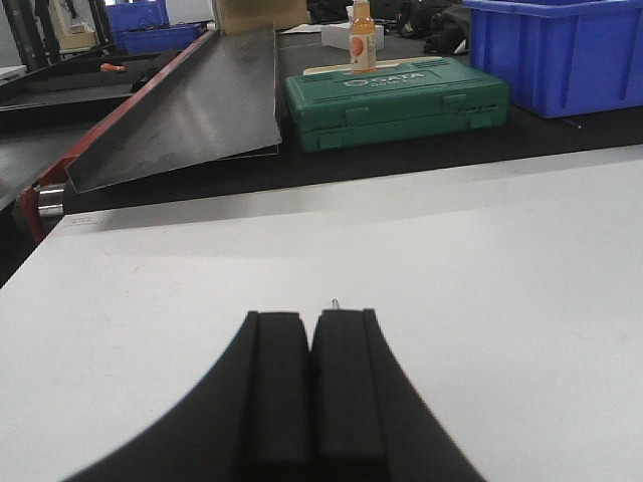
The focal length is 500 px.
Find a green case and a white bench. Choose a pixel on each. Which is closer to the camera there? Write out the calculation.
Green case: at (397, 100), depth ~ 77.4 cm
White bench: at (502, 261), depth ~ 52.8 cm
Depths: 52.8 < 77.4
Answer: white bench
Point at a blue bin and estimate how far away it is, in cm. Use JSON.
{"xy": [558, 51], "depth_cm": 76.7}
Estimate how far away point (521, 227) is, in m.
0.591
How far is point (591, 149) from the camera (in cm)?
78.9
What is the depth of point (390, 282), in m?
0.513
